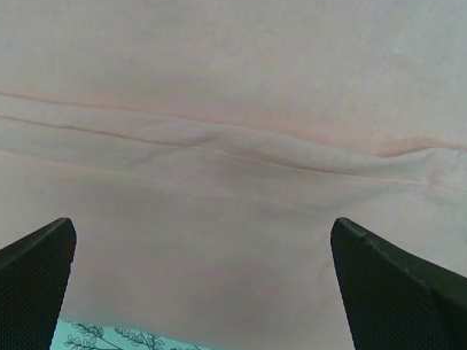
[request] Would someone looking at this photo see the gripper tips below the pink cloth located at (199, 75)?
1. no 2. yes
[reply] 2
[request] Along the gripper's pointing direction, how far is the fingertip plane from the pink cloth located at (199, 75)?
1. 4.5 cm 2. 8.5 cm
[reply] 2
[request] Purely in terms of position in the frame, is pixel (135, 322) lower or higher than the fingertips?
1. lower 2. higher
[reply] 1
